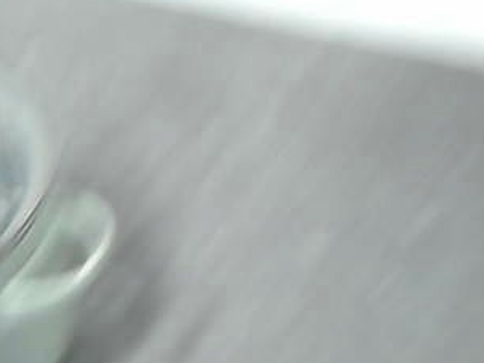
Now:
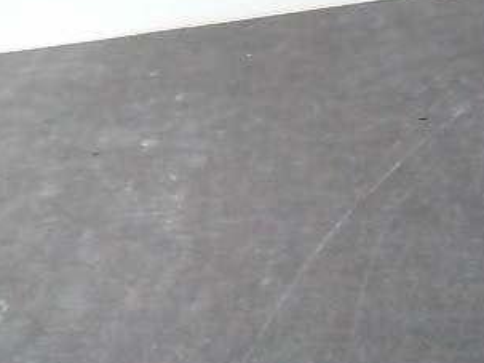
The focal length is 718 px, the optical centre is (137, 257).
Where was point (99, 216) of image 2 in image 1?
[364, 299]
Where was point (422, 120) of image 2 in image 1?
out of view
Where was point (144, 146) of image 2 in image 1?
[419, 219]
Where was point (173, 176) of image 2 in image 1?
[442, 274]
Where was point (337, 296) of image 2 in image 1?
out of view
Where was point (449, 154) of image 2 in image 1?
out of view
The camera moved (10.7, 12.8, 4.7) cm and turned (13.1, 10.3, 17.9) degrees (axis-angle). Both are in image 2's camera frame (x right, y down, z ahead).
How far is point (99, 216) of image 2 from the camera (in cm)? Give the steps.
In image 1: (364, 299)
Lens distortion: small
Corrected for the turn = (364, 299) rotated by (-13.1, -10.3, -17.9) degrees = (261, 409)
Shift in y = 409 - 216 = 193 px
Pixels from centre = 409 - 257 = 152 px
Depth = (focal length * move down - pixels from centre * move ahead) / shift = (718 * 12.8 - 152 * 4.7) / 193 = (9190.4 - 714.4) / 193 = 8476 / 193 = 43.9 cm
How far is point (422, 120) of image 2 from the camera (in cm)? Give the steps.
In image 1: out of view, so can't triangulate
Depth: about 46.9 cm
